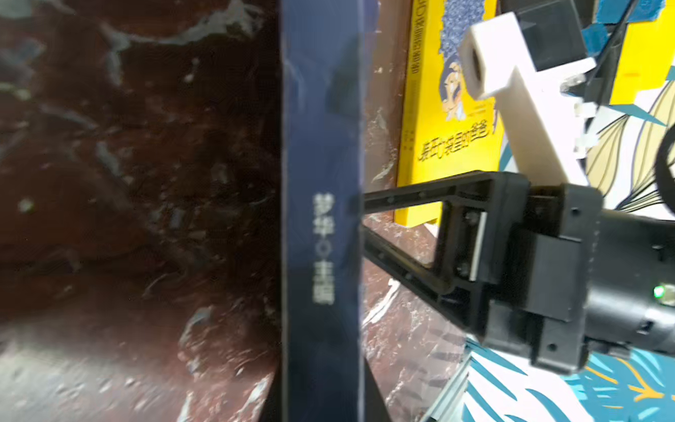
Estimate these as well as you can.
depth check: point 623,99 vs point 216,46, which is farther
Point 623,99
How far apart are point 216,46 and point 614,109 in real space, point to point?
638 mm
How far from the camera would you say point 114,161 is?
104 mm
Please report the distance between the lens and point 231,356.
165 mm
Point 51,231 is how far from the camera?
95 mm
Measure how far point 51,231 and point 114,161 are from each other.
25 mm
